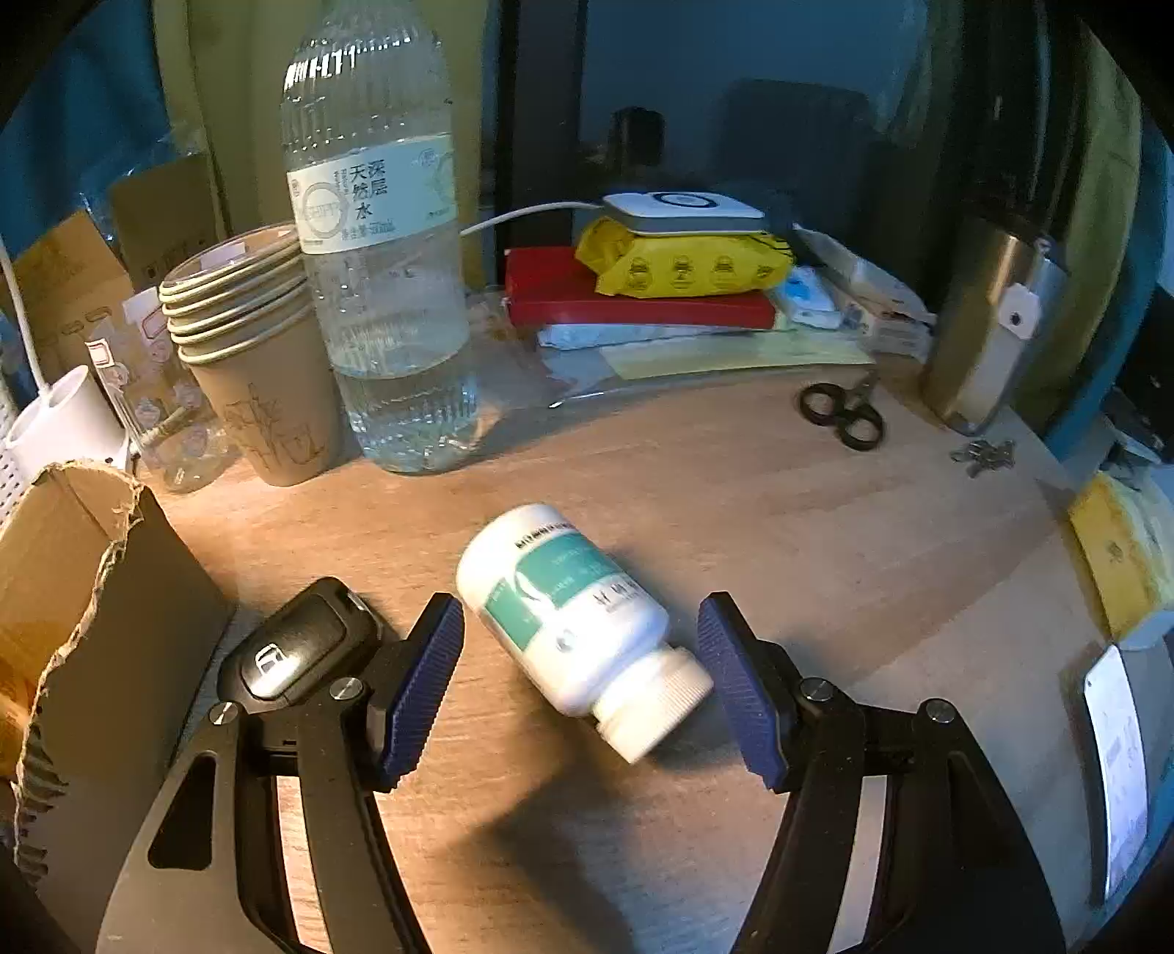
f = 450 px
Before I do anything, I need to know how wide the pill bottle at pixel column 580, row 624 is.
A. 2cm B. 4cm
B. 4cm

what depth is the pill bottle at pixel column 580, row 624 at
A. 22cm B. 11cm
B. 11cm

